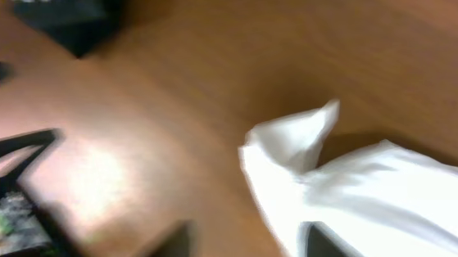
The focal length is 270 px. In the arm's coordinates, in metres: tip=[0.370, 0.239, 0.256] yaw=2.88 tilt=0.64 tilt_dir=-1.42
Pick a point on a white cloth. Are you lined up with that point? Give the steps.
White cloth: at (414, 212)
Going straight down, the gripper lands at: (306, 193)
Error right in the image ≈ 0.123 m
Error up in the image ≈ -0.018 m
Image right, in the arm's axes = (cos(yaw), sin(yaw)) = (cos(2.88), sin(2.88)) = (-0.966, 0.259)
Image up, in the arm's axes = (-sin(yaw), cos(yaw)) = (-0.259, -0.966)
Move = error right × image right + error up × image up = 0.123 × (-0.966, 0.259) + (-0.018) × (-0.259, -0.966) = (-0.114, 0.049) m
Target = tip + move = (0.370, 0.239) + (-0.114, 0.049) = (0.256, 0.288) m
Distance to move = √((-0.114)² + 0.049²) = 0.124 m
Lined up (within 0.02 m)? 0.124 ≥ 0.02, so no
